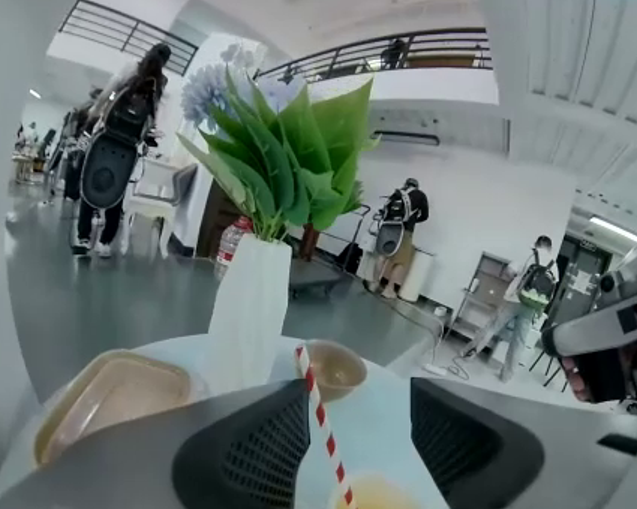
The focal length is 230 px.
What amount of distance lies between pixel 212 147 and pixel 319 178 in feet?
0.27

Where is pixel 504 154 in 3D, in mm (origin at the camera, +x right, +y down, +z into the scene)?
(2503, -1464, 2389)

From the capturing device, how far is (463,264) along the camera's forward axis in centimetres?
266.9

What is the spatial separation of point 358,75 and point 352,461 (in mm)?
3710

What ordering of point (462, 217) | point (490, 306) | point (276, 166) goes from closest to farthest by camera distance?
point (276, 166), point (490, 306), point (462, 217)

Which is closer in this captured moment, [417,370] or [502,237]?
[417,370]

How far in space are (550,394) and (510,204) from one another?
2.50 meters

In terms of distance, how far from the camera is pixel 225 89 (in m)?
0.16

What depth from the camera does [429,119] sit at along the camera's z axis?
2.68 m

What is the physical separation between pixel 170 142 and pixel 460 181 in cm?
405.8

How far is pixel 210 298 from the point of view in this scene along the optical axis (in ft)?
4.86

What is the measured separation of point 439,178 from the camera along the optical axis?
298.5cm

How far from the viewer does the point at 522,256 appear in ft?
7.17

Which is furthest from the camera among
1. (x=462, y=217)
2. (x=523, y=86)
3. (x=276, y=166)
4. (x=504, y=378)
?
(x=462, y=217)

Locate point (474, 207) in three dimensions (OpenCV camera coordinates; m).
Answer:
(2.107, -0.692, 2.639)

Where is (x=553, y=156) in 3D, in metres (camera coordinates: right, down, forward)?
(2.885, -1.347, 1.839)

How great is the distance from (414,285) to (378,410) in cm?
281.9

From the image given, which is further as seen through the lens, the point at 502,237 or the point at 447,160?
the point at 447,160

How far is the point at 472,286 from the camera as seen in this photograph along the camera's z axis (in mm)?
2548

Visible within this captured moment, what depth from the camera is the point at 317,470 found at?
190 mm

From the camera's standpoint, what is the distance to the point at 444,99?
1.89 m

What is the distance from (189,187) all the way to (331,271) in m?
1.60

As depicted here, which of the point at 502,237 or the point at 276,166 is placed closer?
the point at 276,166
